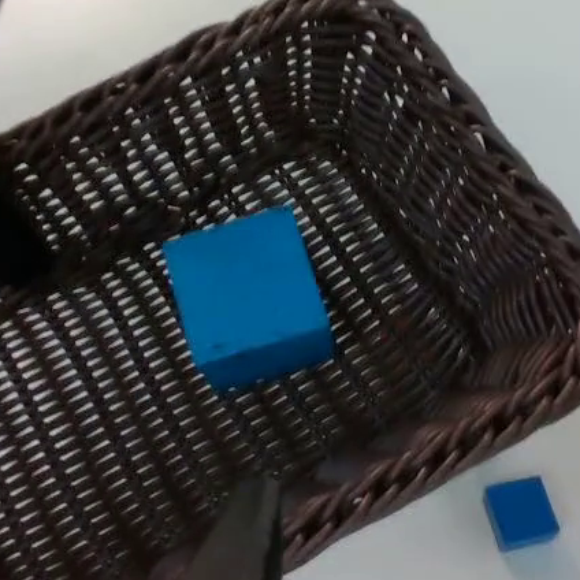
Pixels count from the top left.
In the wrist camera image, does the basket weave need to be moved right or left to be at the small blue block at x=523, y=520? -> Right
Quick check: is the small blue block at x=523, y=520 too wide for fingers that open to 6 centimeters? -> No
